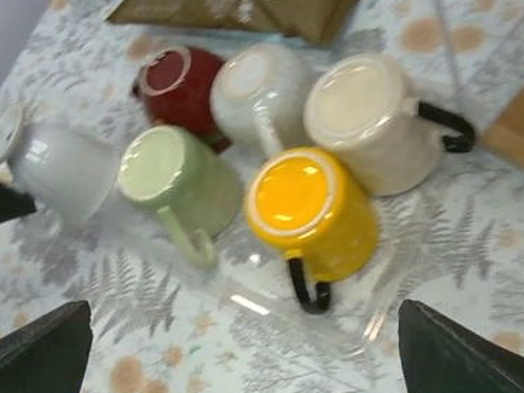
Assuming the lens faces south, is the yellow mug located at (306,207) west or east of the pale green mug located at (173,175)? West.
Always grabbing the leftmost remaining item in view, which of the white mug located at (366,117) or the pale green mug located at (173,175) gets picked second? The white mug.
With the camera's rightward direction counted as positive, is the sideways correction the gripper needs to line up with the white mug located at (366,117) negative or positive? Positive.
